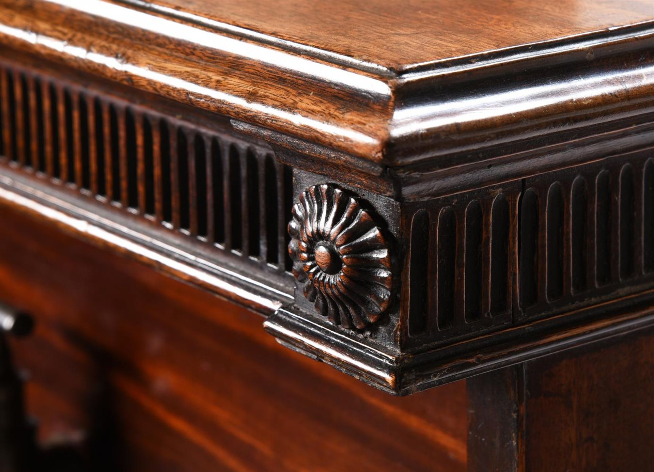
<question>Pixel (133, 122) vs pixel (522, 175): is the first one farther from the camera?
[A] Yes
[B] No</question>
<answer>[A]</answer>
<question>Looking at this photo, what's the depth of the carved rosette at (339, 256)?
[A] 0.541 m
[B] 0.379 m
[C] 0.266 m</question>
<answer>[A]</answer>
<question>Camera-to-pixel (604, 273) range?
[A] 0.587 m
[B] 0.928 m</question>
<answer>[A]</answer>
<question>Given 1 m, is pixel (240, 83) nearer the camera than that?
[A] No
[B] Yes</question>
<answer>[B]</answer>
<question>Please give distance of the carved rosette at (339, 256) from pixel (240, 83).
[A] 0.138 m
[B] 0.076 m</question>
<answer>[B]</answer>
